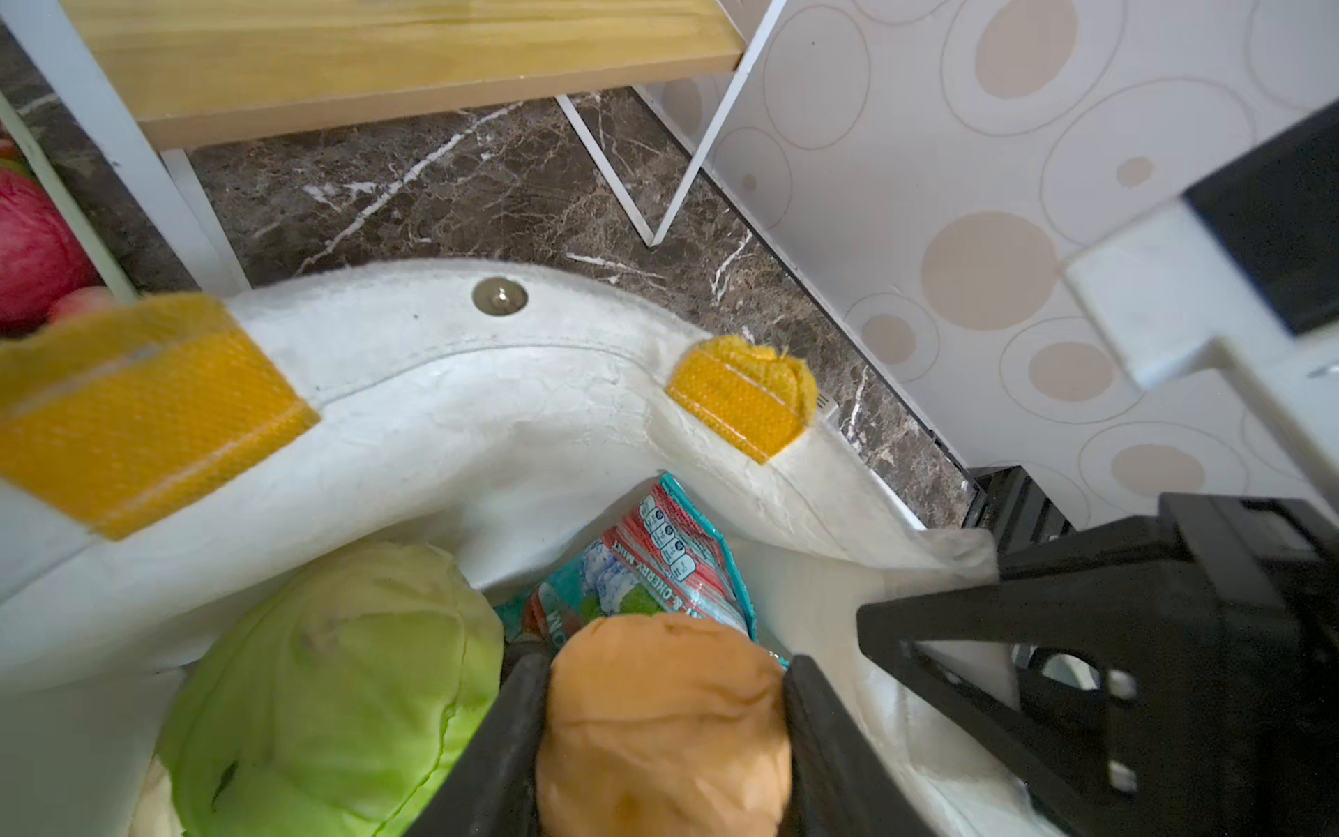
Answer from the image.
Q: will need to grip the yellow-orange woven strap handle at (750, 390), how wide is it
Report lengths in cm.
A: Roughly 3.7 cm
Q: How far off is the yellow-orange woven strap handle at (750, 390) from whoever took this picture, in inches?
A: Roughly 4.9 in
